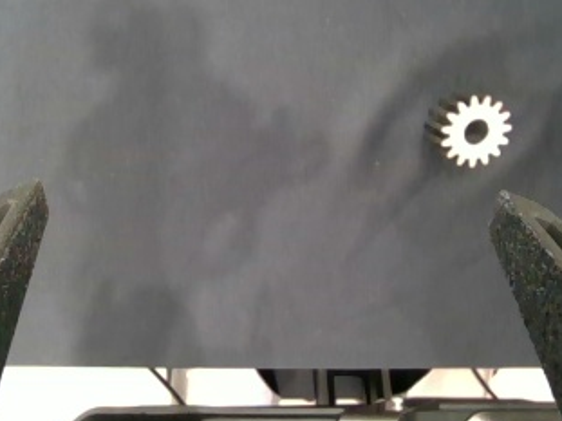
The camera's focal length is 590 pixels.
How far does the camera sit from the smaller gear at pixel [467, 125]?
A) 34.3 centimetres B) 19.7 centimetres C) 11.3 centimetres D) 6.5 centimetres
A)
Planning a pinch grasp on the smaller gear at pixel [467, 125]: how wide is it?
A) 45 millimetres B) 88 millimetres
A)
